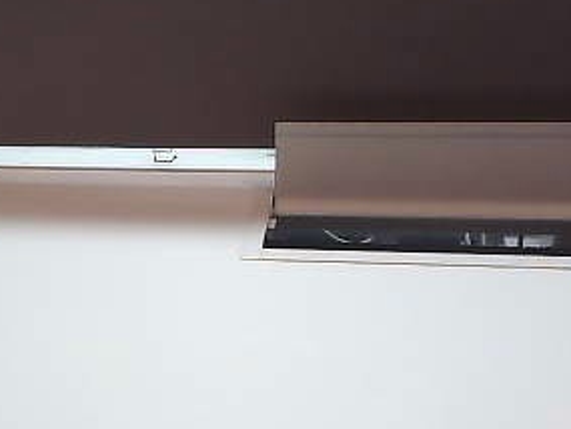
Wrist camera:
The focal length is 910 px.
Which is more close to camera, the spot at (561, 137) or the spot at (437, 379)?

That would be the spot at (437, 379).

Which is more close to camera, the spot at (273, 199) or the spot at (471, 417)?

That would be the spot at (471, 417).

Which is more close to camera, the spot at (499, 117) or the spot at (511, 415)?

That would be the spot at (511, 415).

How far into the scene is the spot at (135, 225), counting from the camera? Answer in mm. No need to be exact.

It's roughly 625 mm from the lens.

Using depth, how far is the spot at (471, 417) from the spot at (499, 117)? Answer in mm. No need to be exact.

The distance is about 299 mm.

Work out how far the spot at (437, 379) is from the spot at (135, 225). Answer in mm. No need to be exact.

Best guess: 259 mm.

